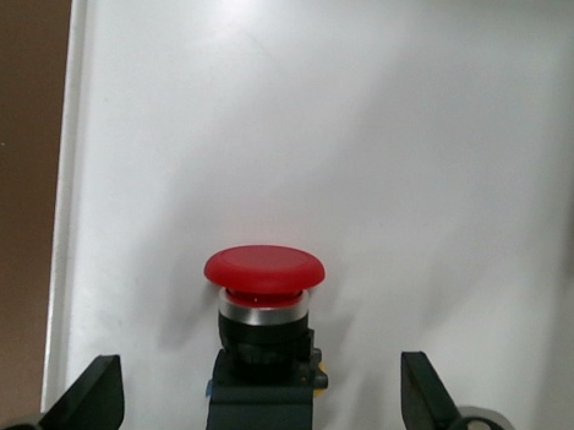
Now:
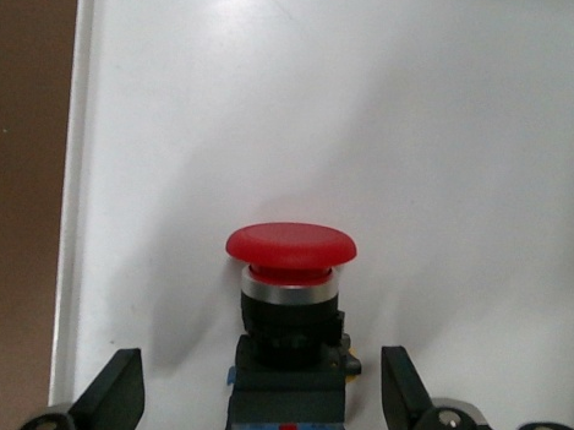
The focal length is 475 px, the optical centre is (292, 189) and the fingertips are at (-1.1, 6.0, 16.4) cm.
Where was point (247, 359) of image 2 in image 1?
[223, 372]
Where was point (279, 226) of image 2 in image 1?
[255, 249]
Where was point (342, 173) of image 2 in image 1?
[315, 198]
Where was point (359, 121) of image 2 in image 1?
[332, 152]
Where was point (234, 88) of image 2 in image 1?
[215, 119]
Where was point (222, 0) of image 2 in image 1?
[203, 38]
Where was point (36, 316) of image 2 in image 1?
[31, 322]
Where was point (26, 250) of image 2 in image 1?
[21, 259]
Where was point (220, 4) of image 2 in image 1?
[202, 41]
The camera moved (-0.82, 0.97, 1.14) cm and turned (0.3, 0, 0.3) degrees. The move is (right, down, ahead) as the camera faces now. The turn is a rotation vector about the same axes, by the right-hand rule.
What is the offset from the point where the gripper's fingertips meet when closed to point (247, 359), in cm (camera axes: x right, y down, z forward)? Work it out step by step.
Same point in image 1: (223, 372)
Lens distortion: small
Corrected for the turn = (223, 372) rotated by (-0.3, 0, -0.3) degrees = (224, 375)
Parallax in x = 224 - 247 = -23 px
Pixels from centre = 224 - 292 = -68 px
Depth = (focal length * move right - pixels from centre * move ahead) / parallax = (475 * (-0.82) - (-68) * 1.14) / (-23) = (-389.5 - (-77.52)) / (-23) = -311.98 / (-23) = 13.6 cm
Right of the camera = (x - centre x) * depth / focal length = (247 - 292) * 13.6 / 475 = -1.3 cm
Down from the camera = (y - centre y) * depth / focal length = (359 - 189) * 13.6 / 475 = 4.9 cm
From the fingertips = (right, down, depth) - fingertips = (-1.3, 4.9, 13.6) - (-1.1, 6.0, 16.4) = (-0.2, -1.1, -2.8) cm
Between the fingers? maybe
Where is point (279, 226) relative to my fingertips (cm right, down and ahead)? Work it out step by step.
Same point in image 1: (255, 249)
Lens distortion: small
Corrected for the turn = (255, 249) rotated by (-0.3, 0, -0.3) degrees = (255, 252)
Parallax in y = 252 - 226 = 26 px
Pixels from centre = 252 - 189 = 63 px
Depth = (focal length * move down - pixels from centre * move ahead) / parallax = (475 * 0.97 - 63 * 1.14) / 26 = (460.75 - 71.82) / 26 = 388.93 / 26 = 15.0 cm
Right of the camera = (x - centre x) * depth / focal length = (279 - 292) * 15.0 / 475 = -0.4 cm
Down from the camera = (y - centre y) * depth / focal length = (226 - 189) * 15.0 / 475 = 1.2 cm
From the fingertips = (right, down, depth) - fingertips = (-0.4, 1.2, 15.0) - (-1.1, 6.0, 16.4) = (0.7, -4.8, -1.4) cm
Between the fingers? no
